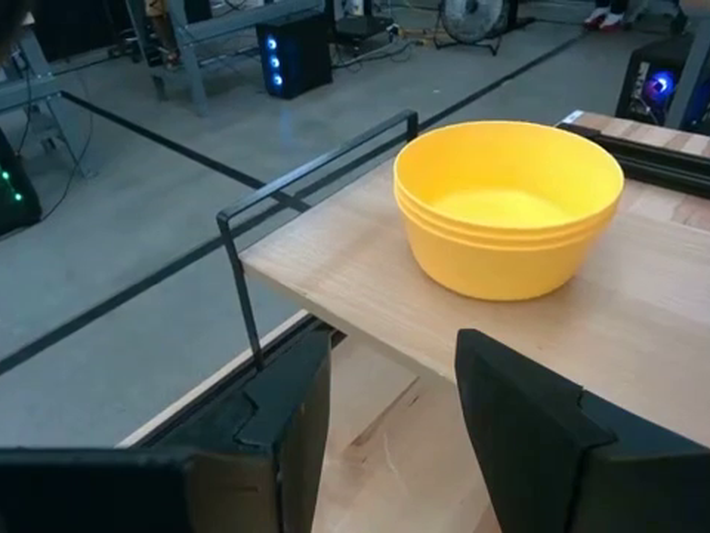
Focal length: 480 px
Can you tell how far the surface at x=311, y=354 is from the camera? 0.3 feet.
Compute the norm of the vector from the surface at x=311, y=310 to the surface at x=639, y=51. 8.3 feet.
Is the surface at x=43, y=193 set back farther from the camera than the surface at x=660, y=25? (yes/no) No.
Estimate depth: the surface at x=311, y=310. 0.9 feet.
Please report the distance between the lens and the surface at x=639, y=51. 7.1 feet.
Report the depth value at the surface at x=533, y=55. 12.2 feet.
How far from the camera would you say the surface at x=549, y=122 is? 9.0 feet.
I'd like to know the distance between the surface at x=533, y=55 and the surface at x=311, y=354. 13.9 feet.
